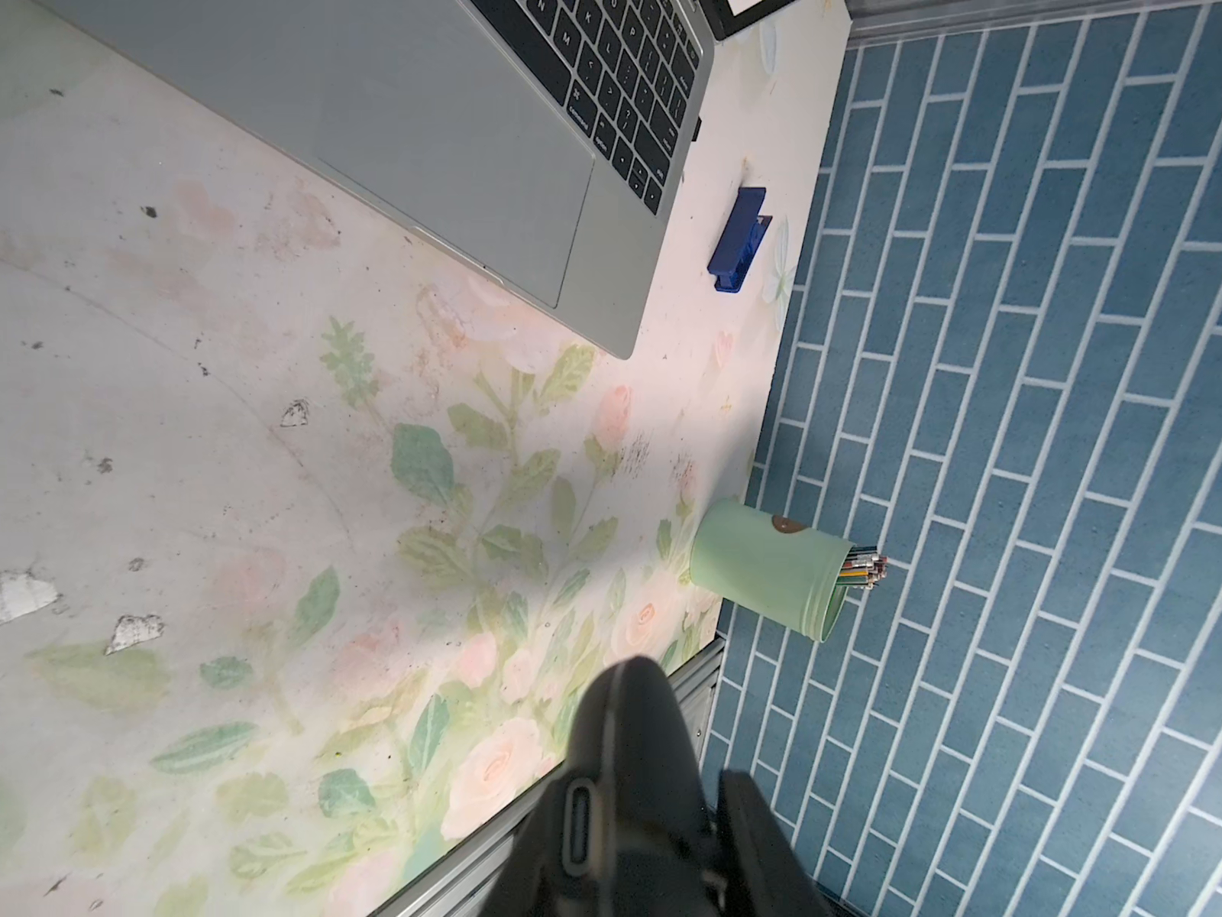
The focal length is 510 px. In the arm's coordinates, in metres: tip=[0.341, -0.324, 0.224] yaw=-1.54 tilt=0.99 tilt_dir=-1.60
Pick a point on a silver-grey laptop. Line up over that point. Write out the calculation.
Silver-grey laptop: at (501, 119)
Spot straight below the gripper: (199, 481)
Offset right in the picture ≈ 0.160 m
Offset up in the picture ≈ 0.115 m
Picture right, in the arm's axes = (cos(yaw), sin(yaw)) = (cos(-1.54), sin(-1.54)) = (0.031, -1.000)
Picture up, in the arm's axes = (-sin(yaw), cos(yaw)) = (1.000, 0.031)
Move = offset right × picture right + offset up × picture up = 0.160 × (0.031, -1.000) + 0.115 × (1.000, 0.031) = (0.120, -0.156) m
Target = tip + move = (0.341, -0.324) + (0.120, -0.156) = (0.461, -0.480) m
Distance to move = √(0.120² + (-0.156)²) = 0.197 m
Already lined up (within 0.02 m)? 0.197 ≥ 0.02, so no
